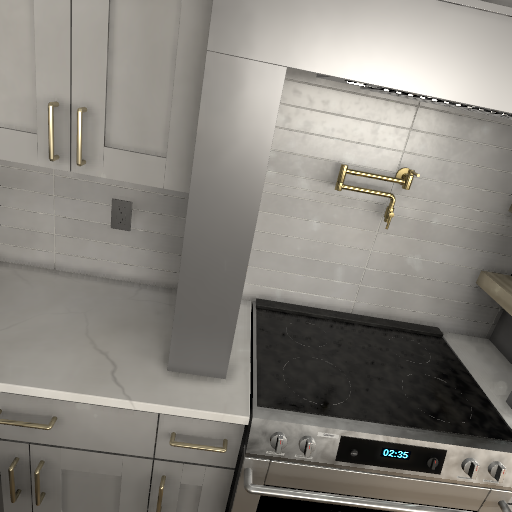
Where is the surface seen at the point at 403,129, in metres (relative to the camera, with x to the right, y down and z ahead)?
(0.513, -0.440, 1.408)

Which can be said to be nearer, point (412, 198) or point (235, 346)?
point (235, 346)

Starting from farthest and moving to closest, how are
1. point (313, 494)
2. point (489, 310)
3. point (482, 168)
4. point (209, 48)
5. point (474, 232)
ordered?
point (489, 310) → point (474, 232) → point (482, 168) → point (313, 494) → point (209, 48)

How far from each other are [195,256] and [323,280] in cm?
73.1

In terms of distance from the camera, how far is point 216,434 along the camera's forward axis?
1.16m

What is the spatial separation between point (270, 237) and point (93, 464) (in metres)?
0.95

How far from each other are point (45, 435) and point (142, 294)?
574 millimetres

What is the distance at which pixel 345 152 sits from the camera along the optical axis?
143.9 cm

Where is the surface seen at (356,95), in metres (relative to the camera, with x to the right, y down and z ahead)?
(0.338, -0.540, 1.364)

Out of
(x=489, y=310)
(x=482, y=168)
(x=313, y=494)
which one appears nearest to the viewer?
(x=313, y=494)

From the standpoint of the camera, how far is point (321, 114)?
4.552 ft

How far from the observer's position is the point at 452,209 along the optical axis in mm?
1525

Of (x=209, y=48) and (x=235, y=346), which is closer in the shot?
(x=209, y=48)

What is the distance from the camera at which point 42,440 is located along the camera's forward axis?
1169 mm

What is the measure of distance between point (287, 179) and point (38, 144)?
31.51 inches

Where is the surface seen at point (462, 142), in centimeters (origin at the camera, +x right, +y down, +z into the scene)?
(72.8, -40.0, 142.7)

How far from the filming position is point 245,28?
852 millimetres

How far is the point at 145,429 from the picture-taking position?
3.785ft

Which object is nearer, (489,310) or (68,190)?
(68,190)

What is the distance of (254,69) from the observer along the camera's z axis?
88.3 centimetres

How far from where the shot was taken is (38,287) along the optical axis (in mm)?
1484

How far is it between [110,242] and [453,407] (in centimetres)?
133.6

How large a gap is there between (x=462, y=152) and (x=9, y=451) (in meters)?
1.75
